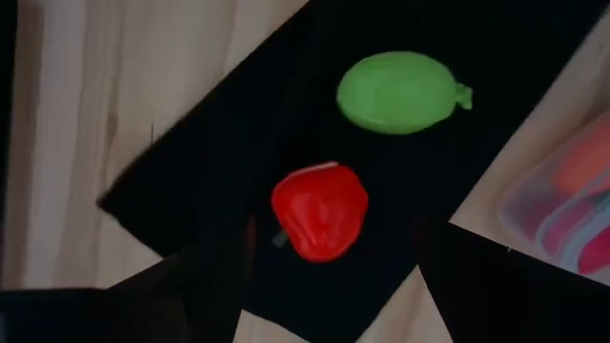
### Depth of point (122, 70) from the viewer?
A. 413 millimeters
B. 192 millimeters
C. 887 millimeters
B

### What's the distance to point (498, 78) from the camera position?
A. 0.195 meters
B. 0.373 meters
A

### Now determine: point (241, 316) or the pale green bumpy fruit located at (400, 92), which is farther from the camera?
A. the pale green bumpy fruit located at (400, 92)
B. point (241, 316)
B

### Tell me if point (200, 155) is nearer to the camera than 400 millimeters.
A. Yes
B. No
A

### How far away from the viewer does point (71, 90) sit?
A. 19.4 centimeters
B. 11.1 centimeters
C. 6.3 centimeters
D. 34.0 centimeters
A

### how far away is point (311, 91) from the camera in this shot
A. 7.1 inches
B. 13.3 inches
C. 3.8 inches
A

